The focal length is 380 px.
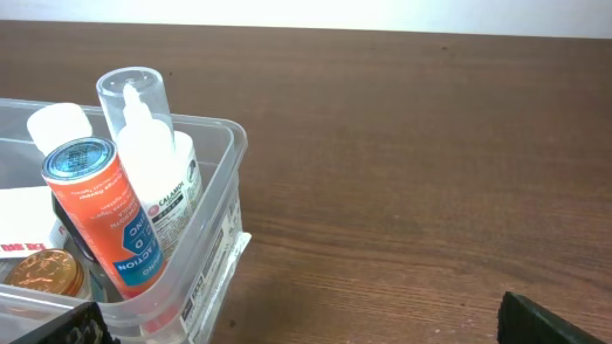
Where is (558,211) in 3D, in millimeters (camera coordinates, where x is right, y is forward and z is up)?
(202, 311, -32)

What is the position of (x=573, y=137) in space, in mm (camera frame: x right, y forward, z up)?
(263, 385, 34)

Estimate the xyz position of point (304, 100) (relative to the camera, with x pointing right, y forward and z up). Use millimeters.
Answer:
(-2, 442, 83)

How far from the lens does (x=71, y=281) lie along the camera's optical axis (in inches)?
7.94

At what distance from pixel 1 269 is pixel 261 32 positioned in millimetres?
463

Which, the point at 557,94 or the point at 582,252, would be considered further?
the point at 557,94

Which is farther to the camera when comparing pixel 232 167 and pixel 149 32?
pixel 149 32

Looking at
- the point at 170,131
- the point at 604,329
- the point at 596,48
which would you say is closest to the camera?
the point at 170,131

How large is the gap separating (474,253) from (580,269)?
70 mm

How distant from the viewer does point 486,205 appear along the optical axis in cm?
31.6

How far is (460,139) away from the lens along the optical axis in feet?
1.257

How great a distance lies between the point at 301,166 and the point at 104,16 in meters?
0.508

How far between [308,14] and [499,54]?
276 mm

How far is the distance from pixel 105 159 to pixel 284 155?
231 millimetres

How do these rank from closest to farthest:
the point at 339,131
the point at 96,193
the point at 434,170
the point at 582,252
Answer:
the point at 96,193 < the point at 582,252 < the point at 434,170 < the point at 339,131

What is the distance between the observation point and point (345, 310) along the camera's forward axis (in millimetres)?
246

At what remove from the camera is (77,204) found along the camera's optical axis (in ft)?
0.456

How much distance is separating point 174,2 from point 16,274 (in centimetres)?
51.9

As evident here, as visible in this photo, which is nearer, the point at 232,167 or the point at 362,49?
the point at 232,167

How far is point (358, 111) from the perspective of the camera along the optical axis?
1.383ft

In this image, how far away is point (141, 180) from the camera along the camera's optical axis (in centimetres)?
19.2

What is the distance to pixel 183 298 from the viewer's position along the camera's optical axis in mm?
170

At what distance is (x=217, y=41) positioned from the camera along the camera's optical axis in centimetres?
56.8
